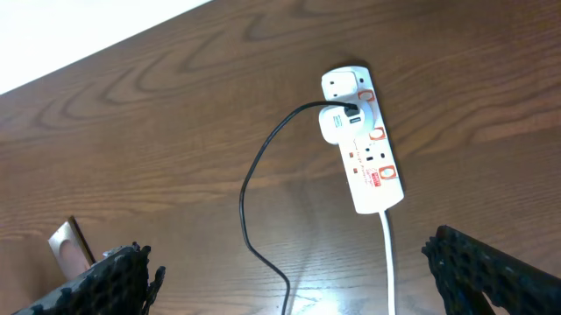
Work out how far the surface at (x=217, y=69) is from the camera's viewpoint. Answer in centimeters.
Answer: 50 cm
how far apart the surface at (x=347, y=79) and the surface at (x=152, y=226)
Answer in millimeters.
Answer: 419 mm
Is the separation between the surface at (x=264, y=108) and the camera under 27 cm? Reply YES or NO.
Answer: NO
